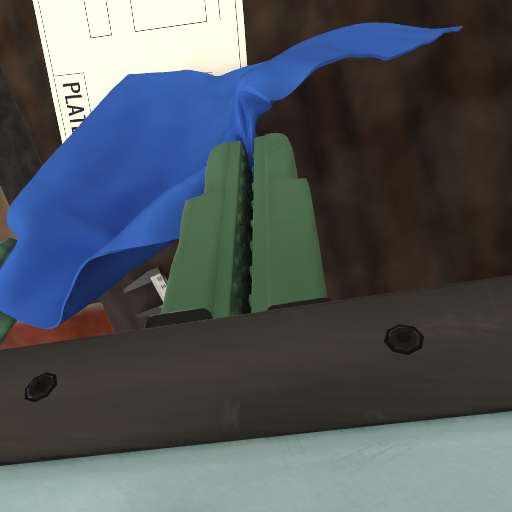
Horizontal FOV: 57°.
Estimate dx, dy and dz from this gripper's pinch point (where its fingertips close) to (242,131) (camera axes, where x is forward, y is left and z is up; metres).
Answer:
(-0.008, 0.004, 0.009)

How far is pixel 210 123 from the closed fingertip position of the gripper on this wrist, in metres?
0.193

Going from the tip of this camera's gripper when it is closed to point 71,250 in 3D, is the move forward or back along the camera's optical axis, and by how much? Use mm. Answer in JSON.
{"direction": "forward", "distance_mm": 97}

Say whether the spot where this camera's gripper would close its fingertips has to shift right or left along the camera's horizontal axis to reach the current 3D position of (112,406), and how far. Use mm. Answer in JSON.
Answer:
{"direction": "left", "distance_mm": 18}

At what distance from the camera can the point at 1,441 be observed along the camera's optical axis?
61 millimetres

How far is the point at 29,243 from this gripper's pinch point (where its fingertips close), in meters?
0.143

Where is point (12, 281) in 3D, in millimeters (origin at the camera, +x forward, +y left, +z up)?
(236, 122, -13)

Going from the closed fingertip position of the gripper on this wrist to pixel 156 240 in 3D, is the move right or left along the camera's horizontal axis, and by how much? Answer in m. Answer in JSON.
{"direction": "left", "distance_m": 0.035}

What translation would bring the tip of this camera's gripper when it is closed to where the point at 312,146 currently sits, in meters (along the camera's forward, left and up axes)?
(0.268, -0.051, 0.069)

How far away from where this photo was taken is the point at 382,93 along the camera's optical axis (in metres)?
0.387

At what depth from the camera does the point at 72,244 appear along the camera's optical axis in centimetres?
24.7

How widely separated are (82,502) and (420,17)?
40.2cm

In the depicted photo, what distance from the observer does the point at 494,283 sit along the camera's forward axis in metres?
0.063

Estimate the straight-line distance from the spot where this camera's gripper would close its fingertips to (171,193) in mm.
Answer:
32

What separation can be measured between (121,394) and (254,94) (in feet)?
0.322

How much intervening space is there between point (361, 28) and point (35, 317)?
0.218m

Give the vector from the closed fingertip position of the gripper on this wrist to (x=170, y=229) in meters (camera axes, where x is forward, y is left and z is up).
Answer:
(0.016, 0.030, -0.019)

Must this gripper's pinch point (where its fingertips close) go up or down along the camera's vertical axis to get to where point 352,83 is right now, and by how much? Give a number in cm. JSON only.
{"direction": "up", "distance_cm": 11.5}

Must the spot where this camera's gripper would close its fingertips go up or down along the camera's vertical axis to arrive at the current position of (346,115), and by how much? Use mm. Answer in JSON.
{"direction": "up", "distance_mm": 91}

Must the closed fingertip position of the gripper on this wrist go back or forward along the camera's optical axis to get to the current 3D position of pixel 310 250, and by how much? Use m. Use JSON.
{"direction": "back", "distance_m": 0.054}
